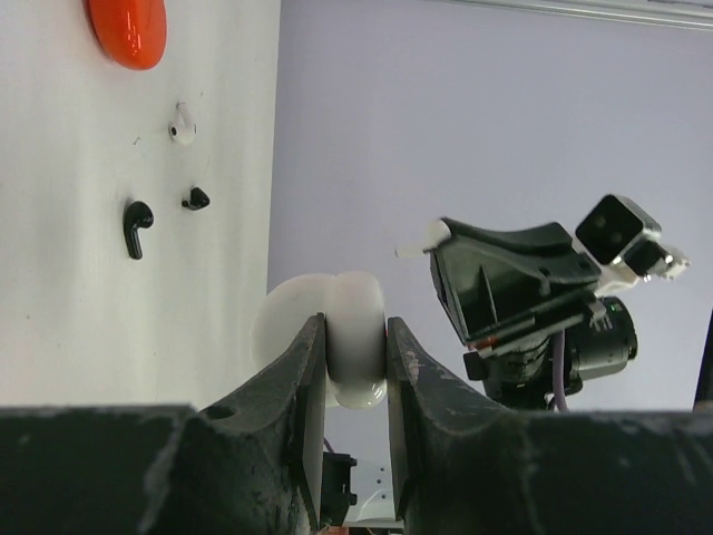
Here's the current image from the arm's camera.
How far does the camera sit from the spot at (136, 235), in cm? Depth: 23.9 centimeters.
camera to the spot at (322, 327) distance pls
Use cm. Estimated at 13.0 centimeters.
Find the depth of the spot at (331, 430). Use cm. I'd estimate 86.3 centimeters.
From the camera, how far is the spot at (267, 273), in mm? Roughly 823 millimeters.
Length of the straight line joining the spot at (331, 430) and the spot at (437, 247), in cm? I get 71.1 centimeters.
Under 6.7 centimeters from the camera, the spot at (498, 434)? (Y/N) Y
